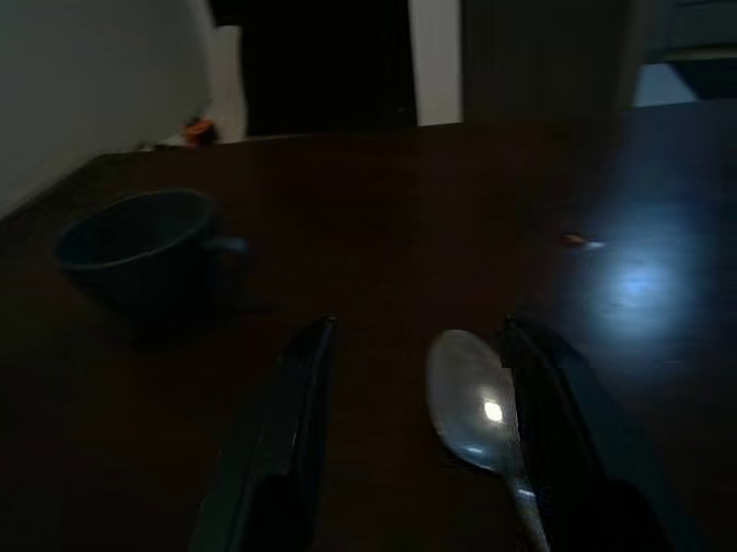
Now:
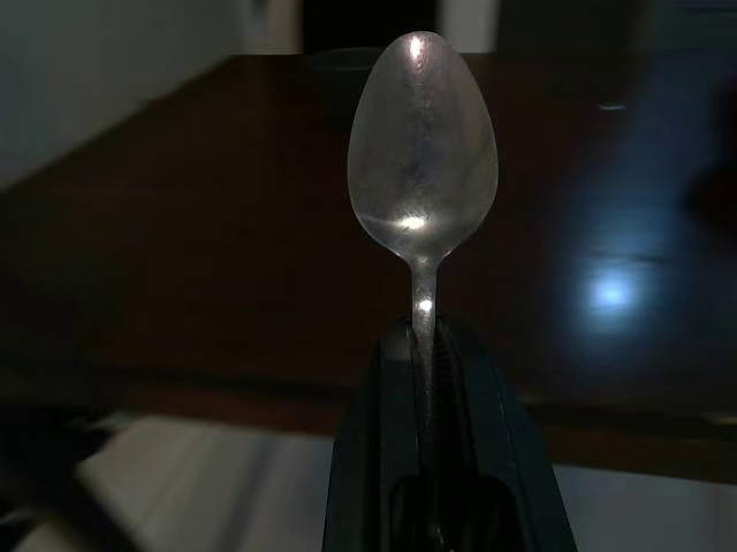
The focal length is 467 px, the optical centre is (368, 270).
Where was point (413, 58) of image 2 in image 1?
moved
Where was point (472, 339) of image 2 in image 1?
on the gripper
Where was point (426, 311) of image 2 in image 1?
moved
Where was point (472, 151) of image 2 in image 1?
moved
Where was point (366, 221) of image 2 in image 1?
moved
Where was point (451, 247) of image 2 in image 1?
moved
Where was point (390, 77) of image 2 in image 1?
moved
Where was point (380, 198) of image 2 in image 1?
moved
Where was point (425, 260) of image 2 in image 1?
moved
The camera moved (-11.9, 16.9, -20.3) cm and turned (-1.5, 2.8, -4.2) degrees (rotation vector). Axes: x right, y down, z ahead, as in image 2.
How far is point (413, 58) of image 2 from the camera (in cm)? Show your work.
Match in image 1: it moved, so can't triangulate
Depth by eye ≈ 12.3 cm
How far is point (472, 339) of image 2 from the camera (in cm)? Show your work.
Match in image 1: it moves with the camera, so can't triangulate
Depth by eye ≈ 9.6 cm
